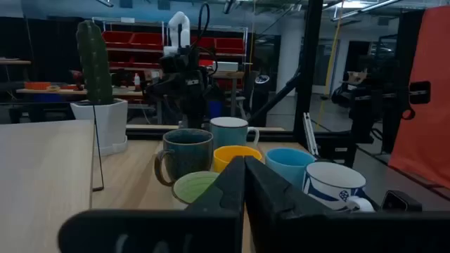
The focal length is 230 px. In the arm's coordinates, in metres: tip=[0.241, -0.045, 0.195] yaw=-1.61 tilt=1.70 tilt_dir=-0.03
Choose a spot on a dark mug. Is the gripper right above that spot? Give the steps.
Dark mug: pixel (186, 152)
Spot straight below the gripper: below the image
Offset right in the image ≈ -0.075 m
Offset up in the image ≈ 0.291 m
Image right, in the arm's axes = (cos(yaw), sin(yaw)) = (cos(-1.61), sin(-1.61)) = (-0.039, -0.999)
Image up, in the arm's axes = (-sin(yaw), cos(yaw)) = (0.999, -0.039)
Move = offset right × image right + offset up × image up = -0.075 × (-0.039, -0.999) + 0.291 × (0.999, -0.039) = (0.294, 0.064) m
Target = tip + move = (0.241, -0.045) + (0.294, 0.064) = (0.535, 0.019) m
Length of the move = √(0.294² + 0.064²) = 0.301 m
Lined up (within 0.02 m)? 0.301 ≥ 0.02, so no
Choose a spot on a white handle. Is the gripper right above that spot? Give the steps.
White handle: pixel (358, 202)
Spot straight below the gripper: below the image
Offset right in the image ≈ 0.165 m
Offset up in the image ≈ 0.156 m
Image right, in the arm's axes = (cos(yaw), sin(yaw)) = (cos(-1.61), sin(-1.61)) = (-0.039, -0.999)
Image up, in the arm's axes = (-sin(yaw), cos(yaw)) = (0.999, -0.039)
Move = offset right × image right + offset up × image up = 0.165 × (-0.039, -0.999) + 0.156 × (0.999, -0.039) = (0.149, -0.171) m
Target = tip + move = (0.241, -0.045) + (0.149, -0.171) = (0.390, -0.216) m
Length of the move = √(0.149² + (-0.171)²) = 0.227 m
Lined up (within 0.02 m)? 0.227 ≥ 0.02, so no
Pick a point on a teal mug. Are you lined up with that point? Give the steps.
Teal mug: pixel (230, 128)
Spot straight below the gripper: below the image
Offset right in the image ≈ 0.004 m
Offset up in the image ≈ 0.422 m
Image right, in the arm's axes = (cos(yaw), sin(yaw)) = (cos(-1.61), sin(-1.61)) = (-0.039, -0.999)
Image up, in the arm's axes = (-sin(yaw), cos(yaw)) = (0.999, -0.039)
Move = offset right × image right + offset up × image up = 0.004 × (-0.039, -0.999) + 0.422 × (0.999, -0.039) = (0.421, -0.020) m
Target = tip + move = (0.241, -0.045) + (0.421, -0.020) = (0.662, -0.065) m
Length of the move = √(0.421² + (-0.020)²) = 0.421 m
Lined up (within 0.02 m)? 0.421 ≥ 0.02, so no
